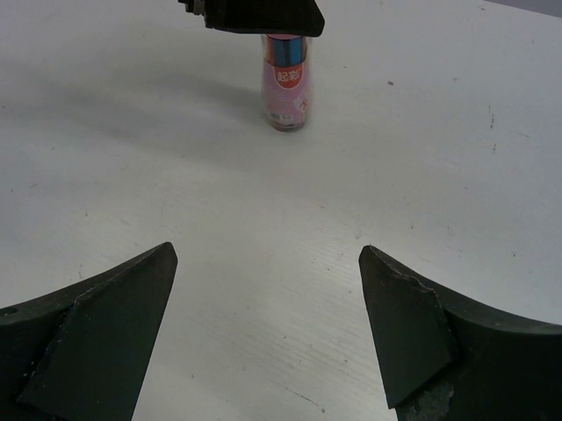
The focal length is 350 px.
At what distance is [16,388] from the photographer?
63 millimetres

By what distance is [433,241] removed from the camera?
281 mm

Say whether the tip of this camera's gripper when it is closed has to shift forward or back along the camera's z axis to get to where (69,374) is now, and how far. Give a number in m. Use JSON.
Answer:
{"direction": "back", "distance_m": 0.072}

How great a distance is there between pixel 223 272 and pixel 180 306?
0.133ft

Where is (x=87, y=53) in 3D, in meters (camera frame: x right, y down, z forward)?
(-0.235, -0.197, 0.413)

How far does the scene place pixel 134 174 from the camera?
321 millimetres

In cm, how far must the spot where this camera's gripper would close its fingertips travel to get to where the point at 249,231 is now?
14.1

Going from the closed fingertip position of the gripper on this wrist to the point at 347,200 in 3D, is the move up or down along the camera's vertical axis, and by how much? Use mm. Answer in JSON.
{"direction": "up", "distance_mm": 30}

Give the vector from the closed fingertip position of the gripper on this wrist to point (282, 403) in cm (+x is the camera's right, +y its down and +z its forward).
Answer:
(0.7, 10.7, 7.5)

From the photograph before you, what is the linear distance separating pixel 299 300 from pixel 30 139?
1.032ft

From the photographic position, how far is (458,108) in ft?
1.172

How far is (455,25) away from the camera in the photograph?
43.1 centimetres

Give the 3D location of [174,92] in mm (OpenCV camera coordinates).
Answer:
(-117, -136, 376)

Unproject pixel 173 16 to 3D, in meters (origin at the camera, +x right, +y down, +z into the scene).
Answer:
(-0.142, -0.264, 0.450)

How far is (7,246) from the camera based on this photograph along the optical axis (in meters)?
0.284

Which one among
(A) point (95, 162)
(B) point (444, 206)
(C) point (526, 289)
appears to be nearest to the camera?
(C) point (526, 289)

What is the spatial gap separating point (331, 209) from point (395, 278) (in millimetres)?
194

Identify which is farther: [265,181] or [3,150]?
[3,150]

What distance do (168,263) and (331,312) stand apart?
0.487ft

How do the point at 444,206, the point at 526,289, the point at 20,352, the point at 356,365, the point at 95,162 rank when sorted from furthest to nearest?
the point at 95,162
the point at 444,206
the point at 526,289
the point at 356,365
the point at 20,352

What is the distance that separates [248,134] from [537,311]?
0.285 metres

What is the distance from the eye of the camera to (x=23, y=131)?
350 mm

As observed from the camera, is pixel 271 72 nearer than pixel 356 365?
No

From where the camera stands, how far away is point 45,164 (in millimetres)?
328

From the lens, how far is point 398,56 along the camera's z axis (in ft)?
1.318

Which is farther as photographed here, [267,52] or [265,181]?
[265,181]

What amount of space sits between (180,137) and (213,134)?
33 mm
